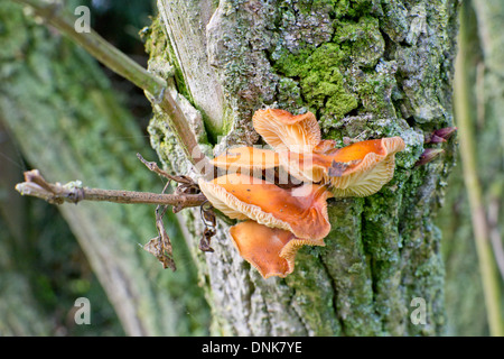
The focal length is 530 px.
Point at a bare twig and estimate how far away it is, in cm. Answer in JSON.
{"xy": [99, 194], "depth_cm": 18.2}
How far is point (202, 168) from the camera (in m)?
0.22
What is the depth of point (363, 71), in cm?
21.5
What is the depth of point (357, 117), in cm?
21.2
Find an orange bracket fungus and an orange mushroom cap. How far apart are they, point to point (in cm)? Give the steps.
Orange bracket fungus: at (298, 201), depth ≈ 20.1 cm
Orange mushroom cap: at (271, 204), depth ≈ 19.8 cm
Difference across the image ≈ 1.0 cm
Depth difference = 20.1 − 19.8 = 0.3 cm
Straight-line distance = √(difference across the image² + depth difference²) = √(1.0² + 0.3²) = 1.0 cm
